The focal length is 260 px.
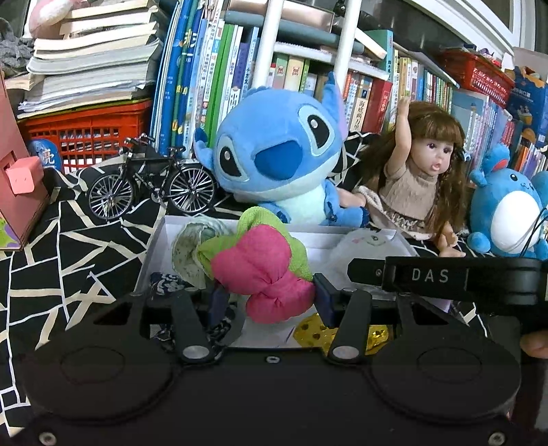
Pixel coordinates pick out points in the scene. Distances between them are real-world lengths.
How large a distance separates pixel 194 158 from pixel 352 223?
22.8 cm

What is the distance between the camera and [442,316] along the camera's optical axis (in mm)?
67

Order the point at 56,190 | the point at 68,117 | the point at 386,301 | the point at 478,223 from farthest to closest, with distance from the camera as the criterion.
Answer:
1. the point at 478,223
2. the point at 56,190
3. the point at 68,117
4. the point at 386,301

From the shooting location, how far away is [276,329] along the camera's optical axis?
19.6cm

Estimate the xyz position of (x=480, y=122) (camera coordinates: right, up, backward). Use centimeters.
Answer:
(48.6, 22.0, -41.7)

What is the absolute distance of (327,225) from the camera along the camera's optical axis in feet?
1.035

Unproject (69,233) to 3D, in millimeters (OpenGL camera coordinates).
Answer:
(-252, -20, -245)

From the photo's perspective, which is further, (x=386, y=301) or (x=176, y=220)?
(x=176, y=220)

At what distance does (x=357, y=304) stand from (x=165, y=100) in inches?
13.17

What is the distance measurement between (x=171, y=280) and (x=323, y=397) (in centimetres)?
17.6

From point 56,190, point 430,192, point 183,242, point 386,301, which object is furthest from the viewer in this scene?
point 430,192

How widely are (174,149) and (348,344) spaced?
0.299 meters

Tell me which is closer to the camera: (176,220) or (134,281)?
(134,281)

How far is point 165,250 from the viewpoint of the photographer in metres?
0.253

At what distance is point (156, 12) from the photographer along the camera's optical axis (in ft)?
0.791

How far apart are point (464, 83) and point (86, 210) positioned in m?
0.808

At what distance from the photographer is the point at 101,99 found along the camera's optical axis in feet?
0.770

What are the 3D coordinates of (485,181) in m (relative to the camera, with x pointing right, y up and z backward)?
(0.442, 0.074, -0.388)

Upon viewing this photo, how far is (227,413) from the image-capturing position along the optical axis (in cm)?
3.9

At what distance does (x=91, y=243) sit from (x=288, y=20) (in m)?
0.401

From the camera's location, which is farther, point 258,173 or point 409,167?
point 409,167

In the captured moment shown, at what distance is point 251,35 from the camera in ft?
0.972

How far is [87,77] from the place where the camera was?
22.3 cm
